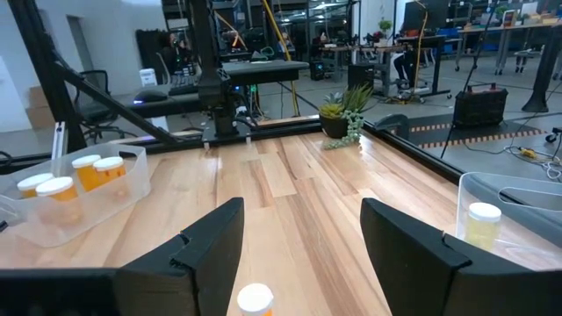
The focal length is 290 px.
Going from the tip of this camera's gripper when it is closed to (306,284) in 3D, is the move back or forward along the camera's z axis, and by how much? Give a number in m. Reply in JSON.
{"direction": "forward", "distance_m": 0.189}

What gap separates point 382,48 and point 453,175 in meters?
3.762

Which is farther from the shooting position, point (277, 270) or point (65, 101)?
point (65, 101)

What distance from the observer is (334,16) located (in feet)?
14.600

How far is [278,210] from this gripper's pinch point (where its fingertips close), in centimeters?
33.0

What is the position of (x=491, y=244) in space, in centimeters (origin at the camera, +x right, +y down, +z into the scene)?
(22.1, 8.9, 29.2)

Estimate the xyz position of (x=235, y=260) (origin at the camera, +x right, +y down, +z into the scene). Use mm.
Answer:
(-14, 32, 89)

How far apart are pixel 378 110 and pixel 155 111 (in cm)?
330.8

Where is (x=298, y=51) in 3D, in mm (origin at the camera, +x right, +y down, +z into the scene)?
(312, -1768, 4639)

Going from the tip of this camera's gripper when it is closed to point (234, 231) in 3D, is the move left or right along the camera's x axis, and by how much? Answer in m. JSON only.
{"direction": "left", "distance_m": 0.024}

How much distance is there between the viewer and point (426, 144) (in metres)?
2.652

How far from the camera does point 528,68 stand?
4.669m

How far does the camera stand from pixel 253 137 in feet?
2.425

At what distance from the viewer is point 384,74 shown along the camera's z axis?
4181 mm

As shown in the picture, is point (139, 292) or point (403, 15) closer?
point (139, 292)

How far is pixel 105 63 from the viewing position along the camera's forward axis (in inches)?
181.08

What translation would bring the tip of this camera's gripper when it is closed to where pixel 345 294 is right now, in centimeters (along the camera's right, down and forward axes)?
(5.6, 11.7, 17.3)

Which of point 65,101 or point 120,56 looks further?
point 120,56

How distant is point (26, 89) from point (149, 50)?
1703 mm

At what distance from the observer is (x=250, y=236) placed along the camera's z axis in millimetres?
380

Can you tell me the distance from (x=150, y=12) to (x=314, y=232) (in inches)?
201.93

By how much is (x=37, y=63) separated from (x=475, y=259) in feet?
2.643

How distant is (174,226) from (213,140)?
336mm

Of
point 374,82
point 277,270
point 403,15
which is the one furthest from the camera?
point 374,82

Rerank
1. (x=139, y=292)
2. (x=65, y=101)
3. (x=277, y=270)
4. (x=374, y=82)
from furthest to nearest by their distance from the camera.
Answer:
(x=374, y=82), (x=65, y=101), (x=277, y=270), (x=139, y=292)

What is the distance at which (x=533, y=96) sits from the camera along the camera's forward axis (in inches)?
132.59

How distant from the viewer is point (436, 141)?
2704mm
